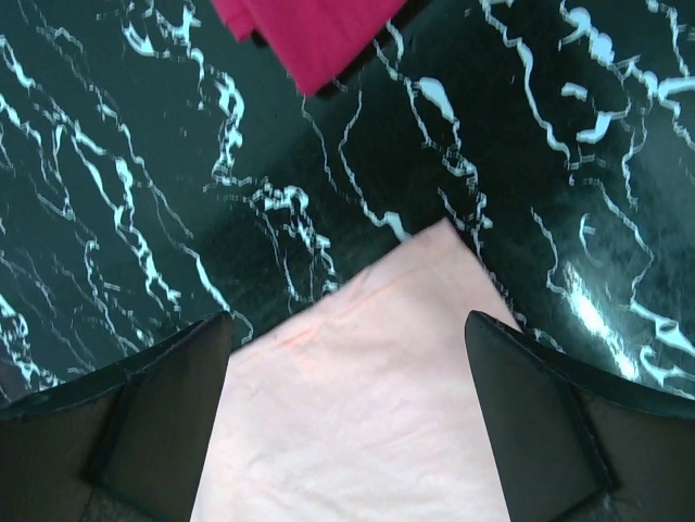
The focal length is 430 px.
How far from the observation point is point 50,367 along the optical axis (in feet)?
1.32

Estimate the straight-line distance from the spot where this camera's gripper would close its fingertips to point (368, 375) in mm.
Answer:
143

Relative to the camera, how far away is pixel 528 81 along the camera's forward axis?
20.3 cm

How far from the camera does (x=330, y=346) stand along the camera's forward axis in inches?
11.18

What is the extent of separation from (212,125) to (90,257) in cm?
16.4

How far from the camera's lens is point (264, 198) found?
10.64 inches

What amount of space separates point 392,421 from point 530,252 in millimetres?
143

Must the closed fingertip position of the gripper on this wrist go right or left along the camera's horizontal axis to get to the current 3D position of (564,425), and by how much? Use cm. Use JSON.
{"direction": "right", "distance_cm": 4.2}

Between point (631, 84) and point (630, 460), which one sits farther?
point (631, 84)

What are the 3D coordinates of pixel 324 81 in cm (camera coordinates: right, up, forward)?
(-1.5, 9.7, 22.2)

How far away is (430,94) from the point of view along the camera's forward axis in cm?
21.9

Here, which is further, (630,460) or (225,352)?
(225,352)

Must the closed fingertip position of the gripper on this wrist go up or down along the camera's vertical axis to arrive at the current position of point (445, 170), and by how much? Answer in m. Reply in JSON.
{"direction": "up", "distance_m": 0.070}

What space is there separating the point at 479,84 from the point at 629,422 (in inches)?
7.40

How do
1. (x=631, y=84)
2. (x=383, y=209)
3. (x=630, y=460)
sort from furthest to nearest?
1. (x=383, y=209)
2. (x=631, y=84)
3. (x=630, y=460)

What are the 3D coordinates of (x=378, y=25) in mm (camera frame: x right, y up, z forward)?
(13, 117, 207)

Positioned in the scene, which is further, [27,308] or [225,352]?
[27,308]

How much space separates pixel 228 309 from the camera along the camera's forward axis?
1.006 feet

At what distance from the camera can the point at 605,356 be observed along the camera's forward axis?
0.23 metres

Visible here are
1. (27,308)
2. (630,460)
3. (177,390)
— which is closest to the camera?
(630,460)

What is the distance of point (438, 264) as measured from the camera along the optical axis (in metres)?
0.24

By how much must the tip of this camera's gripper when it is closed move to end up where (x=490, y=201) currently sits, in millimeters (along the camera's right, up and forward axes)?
(75, 53, 75)

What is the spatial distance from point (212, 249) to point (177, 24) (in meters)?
0.14

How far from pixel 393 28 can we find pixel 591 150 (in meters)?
0.12

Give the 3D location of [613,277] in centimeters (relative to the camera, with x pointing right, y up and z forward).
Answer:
(13.3, -0.6, 21.5)

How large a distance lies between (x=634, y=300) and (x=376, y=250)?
0.453 feet

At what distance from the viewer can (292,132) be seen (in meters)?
0.25
